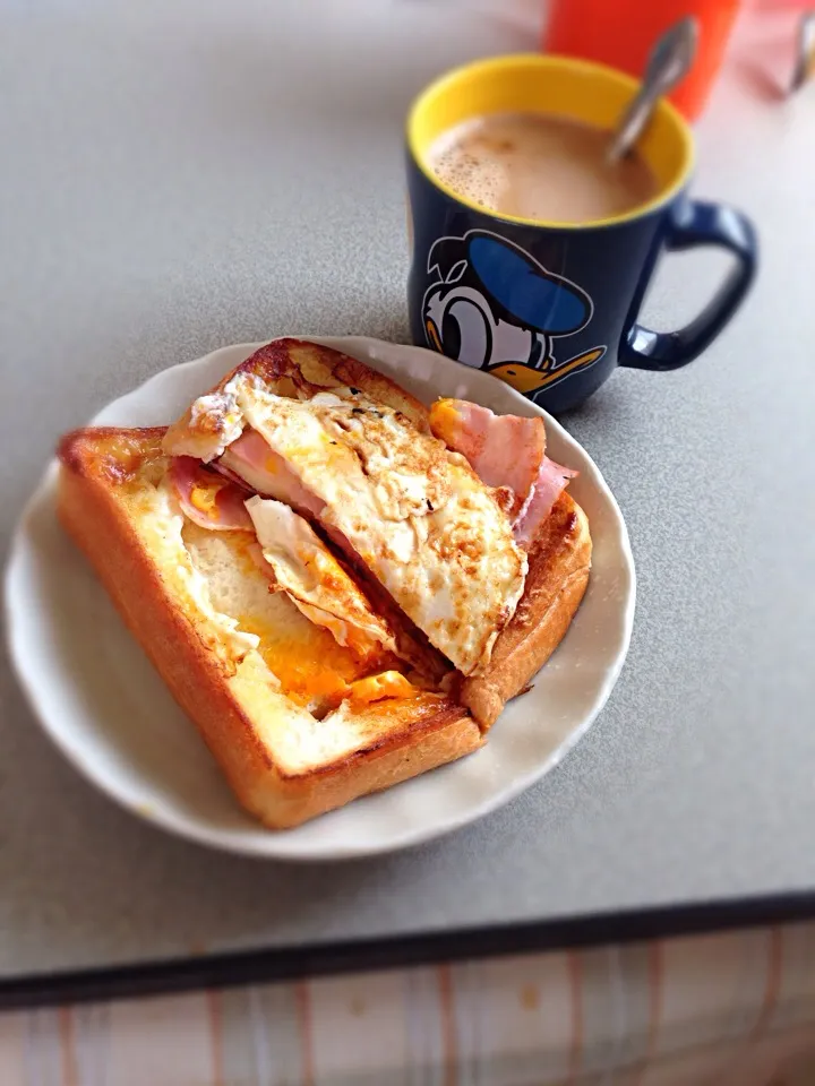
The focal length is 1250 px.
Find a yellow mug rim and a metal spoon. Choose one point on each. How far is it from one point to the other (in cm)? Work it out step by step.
Yellow mug rim: at (562, 65), depth ≈ 37.3 cm
Metal spoon: at (655, 84), depth ≈ 39.0 cm
Offset in the image plane ≈ 3.1 cm
Depth offset = 39.0 - 37.3 = 1.7 cm
Straight-line distance = √(offset in the image plane² + depth offset²) = √(3.1² + 1.7²) = 3.5 cm
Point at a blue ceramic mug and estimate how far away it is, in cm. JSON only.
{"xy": [557, 268], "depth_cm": 33.6}
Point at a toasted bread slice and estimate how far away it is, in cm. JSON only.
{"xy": [276, 645], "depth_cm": 32.3}
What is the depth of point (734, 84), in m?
0.523
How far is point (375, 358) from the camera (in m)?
0.371
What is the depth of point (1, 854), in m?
0.310
